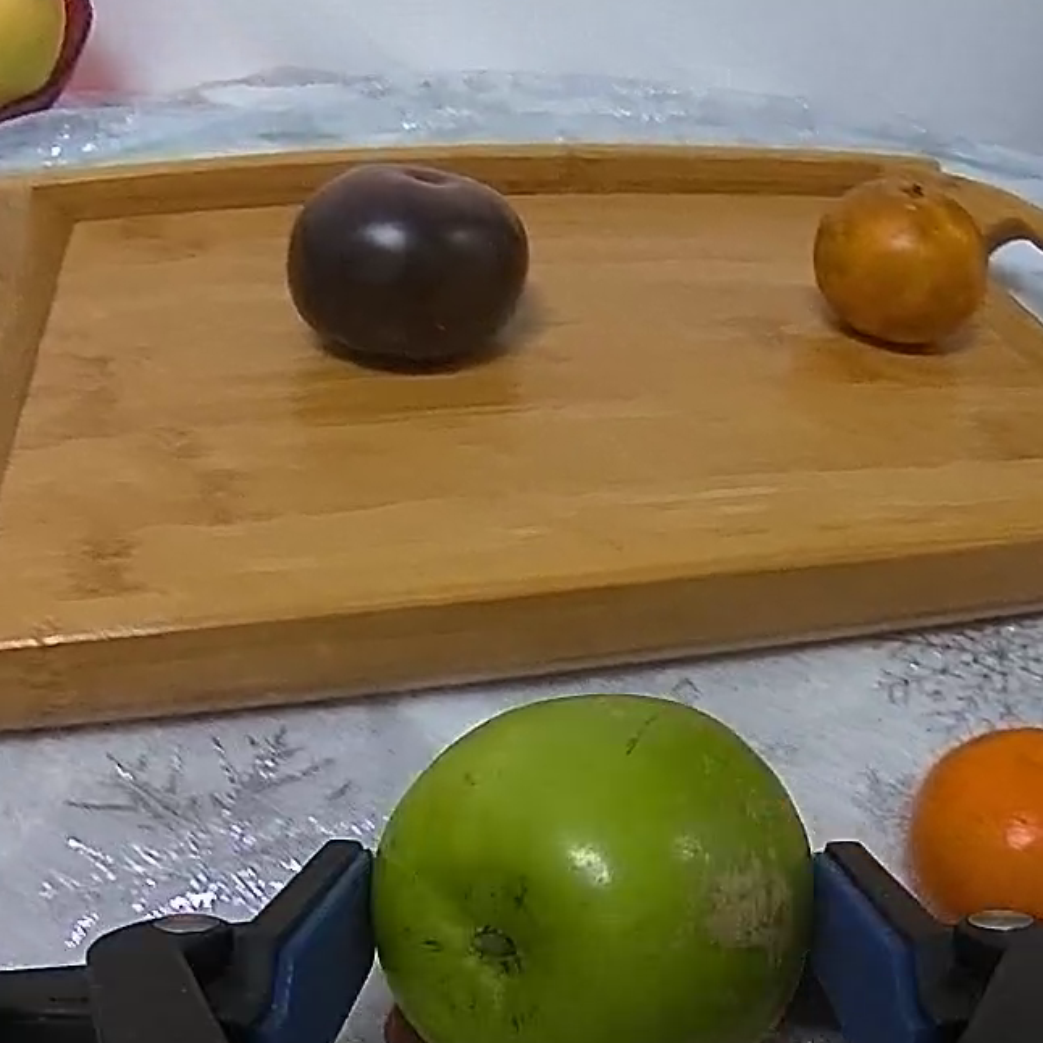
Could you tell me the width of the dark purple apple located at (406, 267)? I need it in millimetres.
63 millimetres
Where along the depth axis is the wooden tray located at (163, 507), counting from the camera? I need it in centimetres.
26.2 centimetres
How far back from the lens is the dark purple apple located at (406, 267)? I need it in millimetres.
298 millimetres
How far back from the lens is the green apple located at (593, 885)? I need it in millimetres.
123 millimetres
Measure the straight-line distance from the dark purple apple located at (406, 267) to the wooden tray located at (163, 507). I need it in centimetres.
8.8 centimetres
